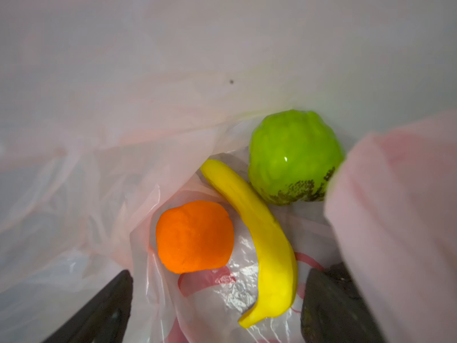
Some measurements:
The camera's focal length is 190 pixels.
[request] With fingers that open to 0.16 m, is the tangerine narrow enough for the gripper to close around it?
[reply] Yes
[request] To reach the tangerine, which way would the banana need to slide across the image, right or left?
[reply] left
